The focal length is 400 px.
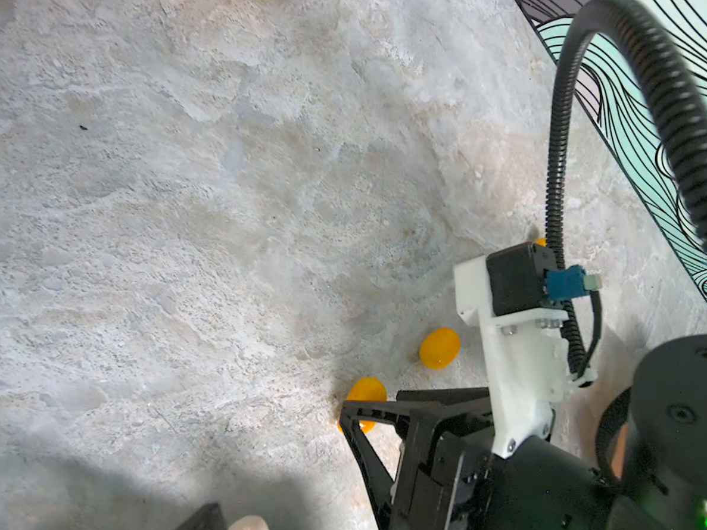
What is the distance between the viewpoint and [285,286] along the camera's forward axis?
268mm

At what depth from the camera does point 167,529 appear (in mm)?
221

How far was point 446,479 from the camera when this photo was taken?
156 millimetres

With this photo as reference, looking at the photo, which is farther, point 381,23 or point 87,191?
point 381,23

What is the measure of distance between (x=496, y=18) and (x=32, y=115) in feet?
1.31

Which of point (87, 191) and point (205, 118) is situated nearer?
point (87, 191)

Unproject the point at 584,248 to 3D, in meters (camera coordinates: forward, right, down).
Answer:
(0.456, 0.285, -0.019)

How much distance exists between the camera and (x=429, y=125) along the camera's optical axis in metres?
0.35

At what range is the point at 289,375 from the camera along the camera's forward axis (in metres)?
0.26

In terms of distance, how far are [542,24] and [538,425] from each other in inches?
19.05

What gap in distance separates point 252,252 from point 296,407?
9.5 cm

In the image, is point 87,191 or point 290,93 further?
point 290,93

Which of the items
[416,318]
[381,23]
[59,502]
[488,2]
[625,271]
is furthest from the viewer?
[625,271]

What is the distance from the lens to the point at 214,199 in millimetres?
255

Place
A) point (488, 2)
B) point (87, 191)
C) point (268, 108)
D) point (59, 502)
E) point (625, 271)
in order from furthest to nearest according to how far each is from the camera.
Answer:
point (625, 271), point (488, 2), point (268, 108), point (87, 191), point (59, 502)

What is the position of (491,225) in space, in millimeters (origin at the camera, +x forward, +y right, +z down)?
(375, 135, -35)

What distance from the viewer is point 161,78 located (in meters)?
0.25

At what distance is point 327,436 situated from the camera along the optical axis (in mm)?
268

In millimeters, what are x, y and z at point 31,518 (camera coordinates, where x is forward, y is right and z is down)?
(198, -141, 106)

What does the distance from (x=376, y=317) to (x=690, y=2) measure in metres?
0.47

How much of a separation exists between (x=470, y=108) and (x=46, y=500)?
0.39m

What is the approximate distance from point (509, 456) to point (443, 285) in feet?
0.59

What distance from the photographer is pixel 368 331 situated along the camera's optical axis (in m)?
0.29
